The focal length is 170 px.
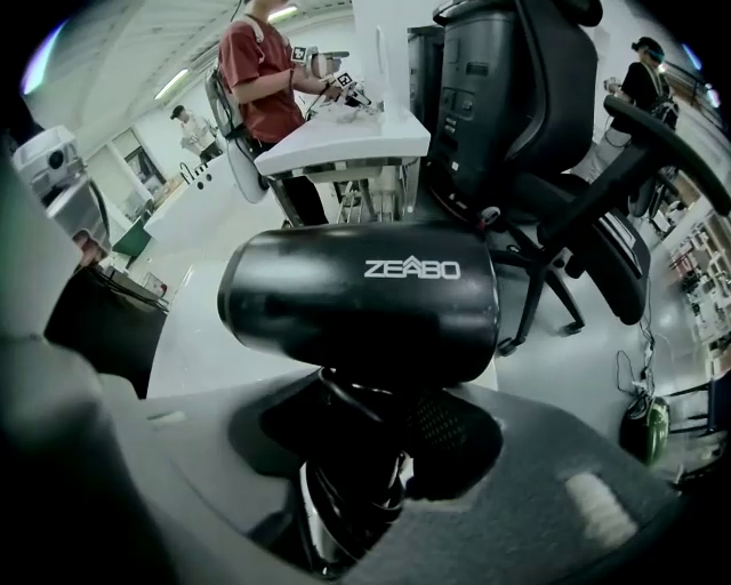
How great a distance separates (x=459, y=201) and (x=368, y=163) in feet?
1.93

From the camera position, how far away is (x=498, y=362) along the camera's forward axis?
502mm

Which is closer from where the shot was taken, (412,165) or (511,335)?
(412,165)

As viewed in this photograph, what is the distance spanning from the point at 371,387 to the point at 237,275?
9.5cm

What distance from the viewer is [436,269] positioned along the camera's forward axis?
0.212ft

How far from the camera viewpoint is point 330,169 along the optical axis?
0.42 m

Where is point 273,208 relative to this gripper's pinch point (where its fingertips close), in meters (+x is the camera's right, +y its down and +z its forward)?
(-0.898, -0.821, 1.400)

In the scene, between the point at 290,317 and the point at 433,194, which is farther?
the point at 433,194

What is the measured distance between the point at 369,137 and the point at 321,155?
0.427 feet

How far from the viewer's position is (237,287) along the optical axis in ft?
0.26

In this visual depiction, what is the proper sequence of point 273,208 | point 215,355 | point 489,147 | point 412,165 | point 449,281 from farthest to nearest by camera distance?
point 273,208 → point 489,147 → point 412,165 → point 215,355 → point 449,281

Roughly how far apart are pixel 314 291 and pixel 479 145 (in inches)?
33.76

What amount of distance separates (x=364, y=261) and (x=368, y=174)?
1.794 ft

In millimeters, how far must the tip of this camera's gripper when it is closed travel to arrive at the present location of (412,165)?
483

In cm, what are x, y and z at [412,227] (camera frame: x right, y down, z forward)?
(2.2, -2.7, 7.6)

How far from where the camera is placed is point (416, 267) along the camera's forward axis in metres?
0.07

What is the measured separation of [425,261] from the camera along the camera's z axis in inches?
2.62

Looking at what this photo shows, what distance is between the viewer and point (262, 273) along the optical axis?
0.08 metres

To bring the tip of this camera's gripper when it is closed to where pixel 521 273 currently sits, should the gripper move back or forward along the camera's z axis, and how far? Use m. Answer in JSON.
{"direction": "forward", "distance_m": 0.508}

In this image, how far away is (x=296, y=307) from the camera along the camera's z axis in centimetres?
7.2

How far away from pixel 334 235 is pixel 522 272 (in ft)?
2.94

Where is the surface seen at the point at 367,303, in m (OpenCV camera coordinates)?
(0.001, 0.007, 0.067)

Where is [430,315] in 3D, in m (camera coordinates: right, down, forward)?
(0.024, 0.011, 0.062)

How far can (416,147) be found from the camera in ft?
1.12

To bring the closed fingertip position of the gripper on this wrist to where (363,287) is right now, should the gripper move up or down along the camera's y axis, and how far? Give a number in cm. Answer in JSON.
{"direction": "up", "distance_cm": 5.3}

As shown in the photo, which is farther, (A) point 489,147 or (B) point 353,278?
(A) point 489,147

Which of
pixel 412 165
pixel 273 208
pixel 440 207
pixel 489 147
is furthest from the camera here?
pixel 273 208
